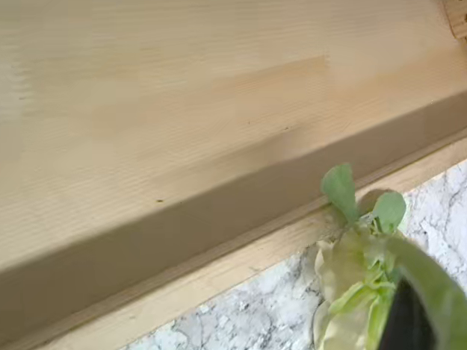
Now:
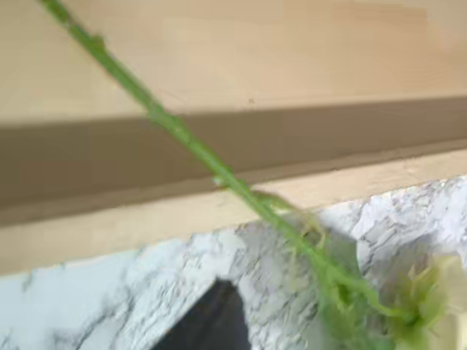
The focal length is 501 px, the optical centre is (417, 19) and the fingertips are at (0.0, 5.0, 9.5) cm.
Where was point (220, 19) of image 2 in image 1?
[108, 136]
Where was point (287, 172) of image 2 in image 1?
[210, 256]
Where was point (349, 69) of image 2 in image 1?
[257, 137]
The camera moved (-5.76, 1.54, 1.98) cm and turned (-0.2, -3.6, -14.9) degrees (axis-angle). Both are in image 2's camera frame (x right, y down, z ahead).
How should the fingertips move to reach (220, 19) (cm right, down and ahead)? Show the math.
Match in image 1: (108, 136)
Lens distortion: small
With the camera's turn undone = (108, 136) rotated by (0.2, 3.6, 14.9) degrees = (131, 54)
Disparity in x = 131 - 220 = -89 px
Pixels from centre = 131 - 417 = -286 px
Depth = (focal length × move right - pixels from centre × move ahead) / disparity = (501 × (-5.76) - (-286) × 1.98) / (-89) = (-2885.76 - (-566.28)) / (-89) = -2319.48 / (-89) = 26.1 cm
Right of the camera = (x - centre x) × depth / focal length = (220 - 417) × 26.1 / 501 = -10.3 cm
Down from the camera = (y - centre y) × depth / focal length = (19 - 19) × 26.1 / 501 = 0.0 cm
From the fingertips = (right, down, depth) - fingertips = (-10.3, 0.0, 26.1) - (0.0, 5.0, 9.5) = (-10.3, -5.0, 16.6) cm
Would closing now pinch that exact spot? no
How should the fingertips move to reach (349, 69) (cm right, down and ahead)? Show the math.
Match in image 1: (257, 137)
Lens distortion: small
With the camera's turn undone = (257, 137) rotated by (0.2, 3.6, 14.9) degrees = (267, 93)
Disparity in x = 267 - 349 = -82 px
Pixels from centre = 267 - 417 = -150 px
Depth = (focal length × move right - pixels from centre × move ahead) / disparity = (501 × (-5.76) - (-150) × 1.98) / (-82) = (-2885.76 - (-297)) / (-82) = -2588.76 / (-82) = 31.6 cm
Right of the camera ≈ -4.3 cm
Down from the camera ≈ 2.9 cm
From the fingertips = (right, down, depth) - fingertips = (-4.3, 2.9, 31.6) - (0.0, 5.0, 9.5) = (-4.3, -2.1, 22.1) cm
Would closing now pinch that exact spot? no
